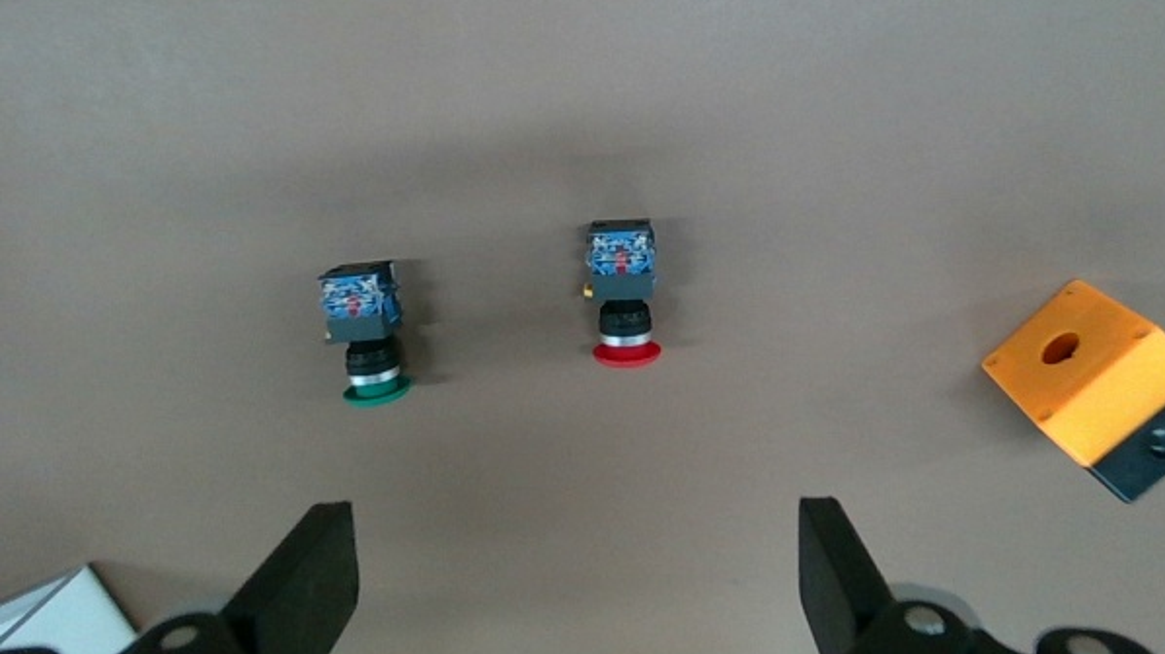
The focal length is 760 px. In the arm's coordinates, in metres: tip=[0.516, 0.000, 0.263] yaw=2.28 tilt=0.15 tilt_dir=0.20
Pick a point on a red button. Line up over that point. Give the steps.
Red button: pixel (624, 283)
Where the gripper would land: (637, 238)
Offset right in the image ≈ -0.006 m
Offset up in the image ≈ -0.024 m
Image right, in the arm's axes = (cos(yaw), sin(yaw)) = (cos(2.28), sin(2.28)) = (-0.651, 0.759)
Image up, in the arm's axes = (-sin(yaw), cos(yaw)) = (-0.759, -0.651)
Move = offset right × image right + offset up × image up = -0.006 × (-0.651, 0.759) + (-0.024) × (-0.759, -0.651) = (0.022, 0.011) m
Target = tip + move = (0.516, 0.000) + (0.022, 0.011) = (0.538, 0.011) m
Length of the move = √(0.022² + 0.011²) = 0.025 m
Lined up before the move (within 0.02 m)? 0.025 ≥ 0.02, so no
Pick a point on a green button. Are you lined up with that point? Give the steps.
Green button: pixel (365, 333)
Where the gripper would land: (637, 238)
Offset right in the image ≈ -0.150 m
Offset up in the image ≈ -0.055 m
Image right, in the arm's axes = (cos(yaw), sin(yaw)) = (cos(2.28), sin(2.28)) = (-0.651, 0.759)
Image up, in the arm's axes = (-sin(yaw), cos(yaw)) = (-0.759, -0.651)
Move = offset right × image right + offset up × image up = -0.150 × (-0.651, 0.759) + (-0.055) × (-0.759, -0.651) = (0.139, -0.078) m
Target = tip + move = (0.516, 0.000) + (0.139, -0.078) = (0.655, -0.078) m
Length of the move = √(0.139² + (-0.078)²) = 0.159 m
Lined up (within 0.02 m)? 0.159 ≥ 0.02, so no
